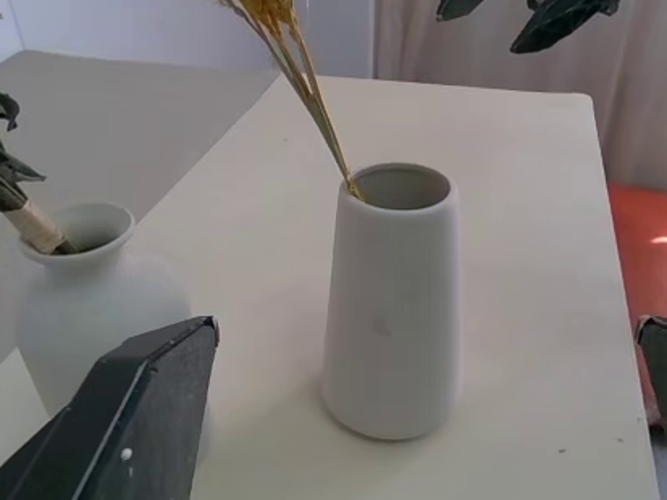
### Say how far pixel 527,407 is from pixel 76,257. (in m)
0.256

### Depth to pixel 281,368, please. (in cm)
39.6

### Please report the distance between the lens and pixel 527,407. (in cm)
36.3

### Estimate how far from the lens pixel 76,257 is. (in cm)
26.2

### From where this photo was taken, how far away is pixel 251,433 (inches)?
14.0

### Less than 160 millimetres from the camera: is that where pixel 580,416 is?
Nope.

